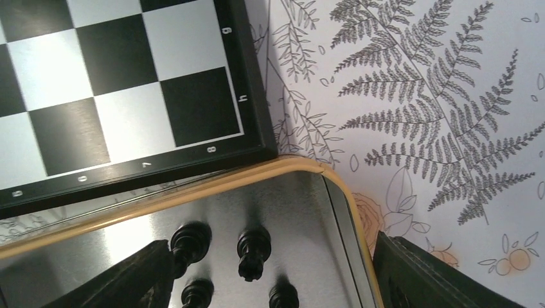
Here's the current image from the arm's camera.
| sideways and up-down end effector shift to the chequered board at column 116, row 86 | left 7.7 centimeters, up 4.6 centimeters |
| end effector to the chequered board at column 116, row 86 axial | 5.5 centimeters |
